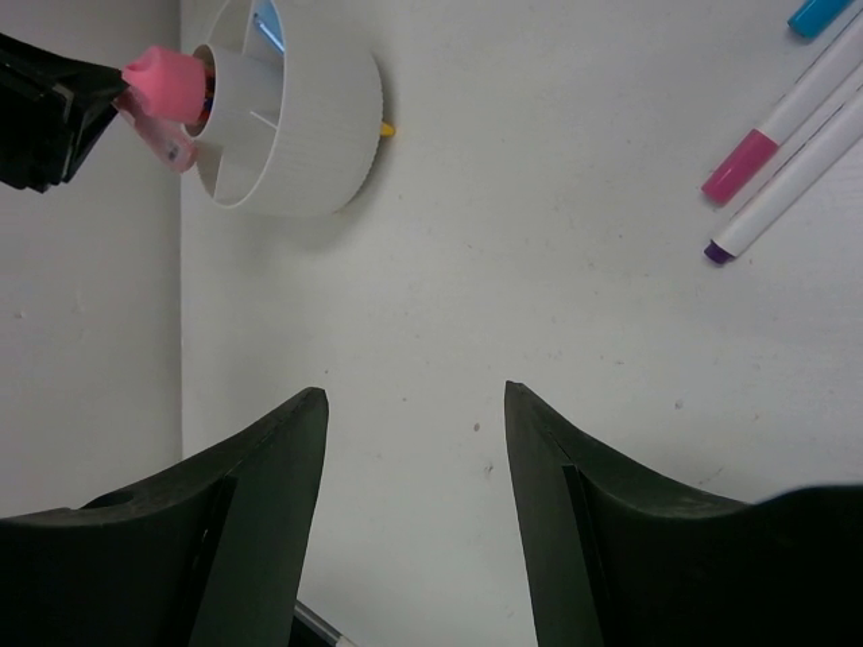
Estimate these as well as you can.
the pink-topped cylinder left-right relation to gripper = left
the cup left-right relation to gripper = left
the held tube left-right relation to gripper = left
fingertips to the cup along approach axis (cm) = 24
